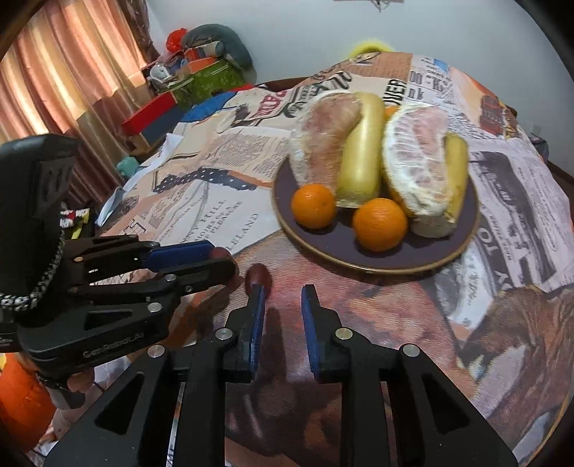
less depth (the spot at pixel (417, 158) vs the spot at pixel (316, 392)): spot at pixel (316, 392)
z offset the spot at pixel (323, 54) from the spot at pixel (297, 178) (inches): 34.2
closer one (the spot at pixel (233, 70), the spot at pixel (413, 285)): spot at pixel (413, 285)
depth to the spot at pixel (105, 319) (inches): 2.8
